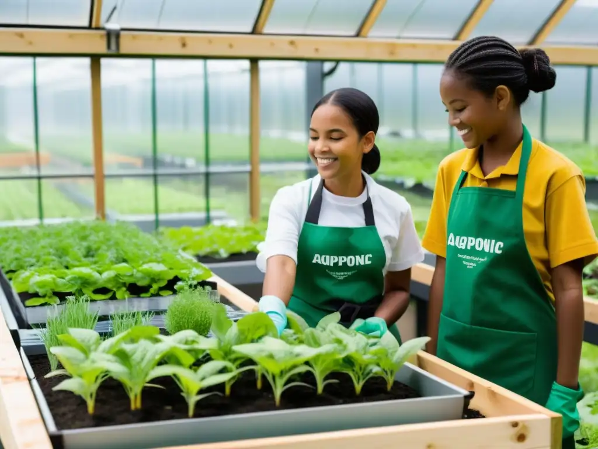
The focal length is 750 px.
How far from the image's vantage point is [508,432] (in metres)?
1.48

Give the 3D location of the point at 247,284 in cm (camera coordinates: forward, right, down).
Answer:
(443, -31, 35)

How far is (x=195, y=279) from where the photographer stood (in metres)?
2.89

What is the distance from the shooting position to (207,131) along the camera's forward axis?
21.2ft

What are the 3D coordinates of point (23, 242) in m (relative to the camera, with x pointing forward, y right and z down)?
(3.72, -1.37, 0.09)

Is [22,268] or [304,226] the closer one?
[304,226]

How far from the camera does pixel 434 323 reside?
2361 millimetres

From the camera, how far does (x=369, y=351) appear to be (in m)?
1.61

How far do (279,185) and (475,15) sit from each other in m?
2.39

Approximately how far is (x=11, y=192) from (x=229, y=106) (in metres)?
1.96

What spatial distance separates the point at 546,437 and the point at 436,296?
84 cm

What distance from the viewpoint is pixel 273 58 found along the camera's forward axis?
6223 millimetres

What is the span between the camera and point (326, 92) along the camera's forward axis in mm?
7148

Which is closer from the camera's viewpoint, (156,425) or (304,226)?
(156,425)

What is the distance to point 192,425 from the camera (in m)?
1.38

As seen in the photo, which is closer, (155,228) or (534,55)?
(534,55)

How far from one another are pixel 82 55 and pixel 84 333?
14.7 feet

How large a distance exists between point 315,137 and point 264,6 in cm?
410

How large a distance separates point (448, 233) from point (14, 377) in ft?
4.12

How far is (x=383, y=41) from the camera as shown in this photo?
21.2 ft

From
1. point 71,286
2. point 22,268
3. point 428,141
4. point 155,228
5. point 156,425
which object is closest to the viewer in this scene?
point 156,425

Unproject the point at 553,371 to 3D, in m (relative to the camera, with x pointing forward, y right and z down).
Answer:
(2.11, 0.72, 0.42)

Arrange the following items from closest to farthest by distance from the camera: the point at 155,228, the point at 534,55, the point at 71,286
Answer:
1. the point at 534,55
2. the point at 71,286
3. the point at 155,228
